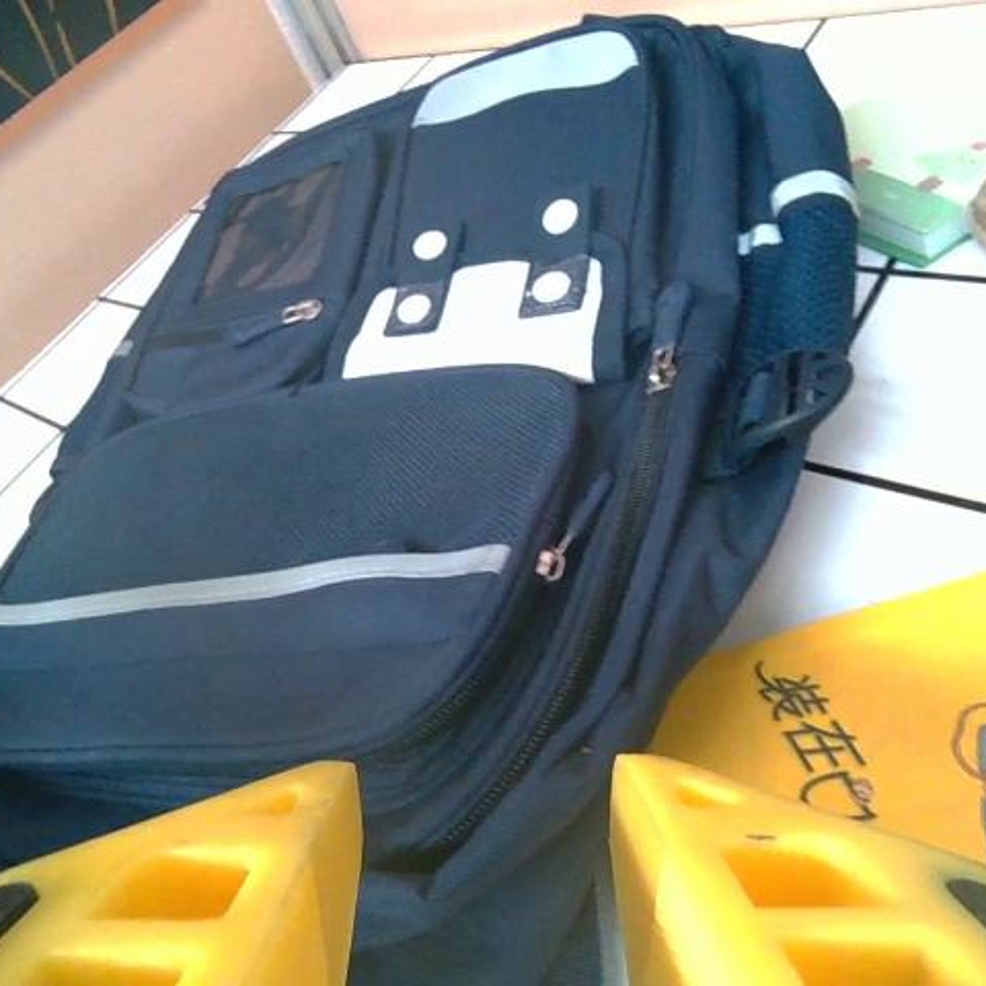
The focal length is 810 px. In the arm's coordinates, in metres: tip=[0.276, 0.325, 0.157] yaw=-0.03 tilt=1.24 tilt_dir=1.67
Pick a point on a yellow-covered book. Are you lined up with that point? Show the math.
Yellow-covered book: pixel (950, 717)
Spot straight below the gripper: (631, 950)
Error right in the picture: about 0.074 m
Error up in the picture: about 0.058 m
Picture right, in the arm's axes = (cos(yaw), sin(yaw)) = (cos(-0.03), sin(-0.03)) = (1.000, -0.030)
Picture up, in the arm's axes = (-sin(yaw), cos(yaw)) = (0.030, 1.000)
Move = error right * picture right + error up * picture up = 0.074 * (1.000, -0.030) + 0.058 * (0.030, 1.000) = (0.076, 0.056) m
Goal = tip + move = (0.276, 0.325) + (0.076, 0.056) = (0.352, 0.381) m
Length of the move = sqrt(0.076^2 + 0.056^2) = 0.094 m
Lined up (within 0.02 m)? 0.094 >= 0.02, so no
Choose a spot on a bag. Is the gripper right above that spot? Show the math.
Bag: pixel (430, 467)
Spot straight below the gripper: (631, 950)
Error right in the picture: about -0.047 m
Error up in the picture: about 0.148 m
Picture right, in the arm's axes = (cos(yaw), sin(yaw)) = (cos(-0.03), sin(-0.03)) = (1.000, -0.030)
Picture up, in the arm's axes = (-sin(yaw), cos(yaw)) = (0.030, 1.000)
Move = error right * picture right + error up * picture up = -0.047 * (1.000, -0.030) + 0.148 * (0.030, 1.000) = (-0.043, 0.149) m
Goal = tip + move = (0.276, 0.325) + (-0.043, 0.149) = (0.233, 0.474) m
Length of the move = sqrt((-0.043)^2 + 0.149^2) = 0.155 m
Lined up (within 0.02 m)? 0.155 >= 0.02, so no
